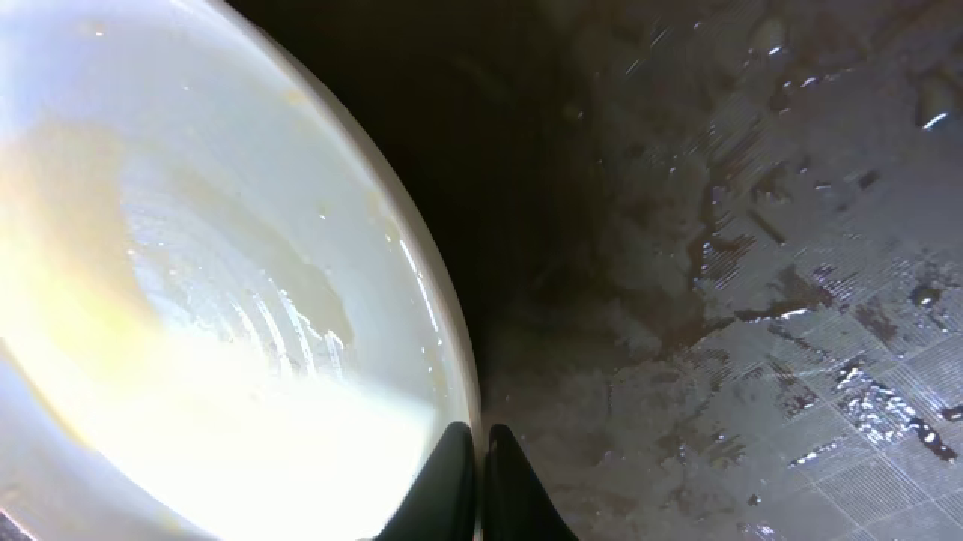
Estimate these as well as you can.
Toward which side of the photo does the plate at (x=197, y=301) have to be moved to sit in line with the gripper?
Right
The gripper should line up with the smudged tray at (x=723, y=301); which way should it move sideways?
Right
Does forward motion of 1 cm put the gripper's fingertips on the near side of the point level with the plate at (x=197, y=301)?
Yes
